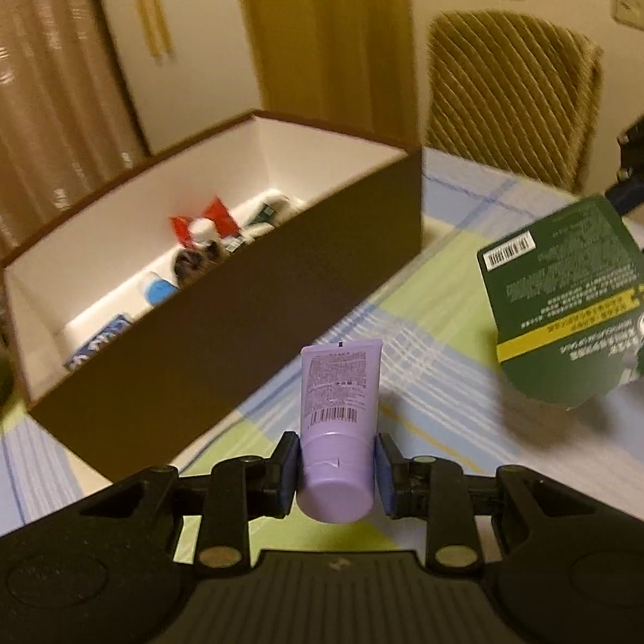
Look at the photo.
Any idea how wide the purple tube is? 0.029 m
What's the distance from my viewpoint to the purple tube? 0.177 m
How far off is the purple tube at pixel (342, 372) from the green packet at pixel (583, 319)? 0.116 m
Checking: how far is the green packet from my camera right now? 0.163 m
